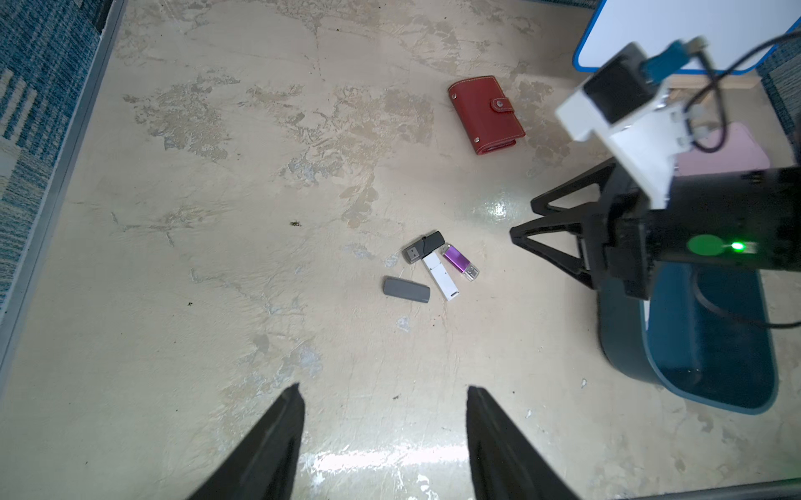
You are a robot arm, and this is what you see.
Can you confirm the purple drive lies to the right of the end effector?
yes
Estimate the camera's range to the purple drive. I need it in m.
0.345 m
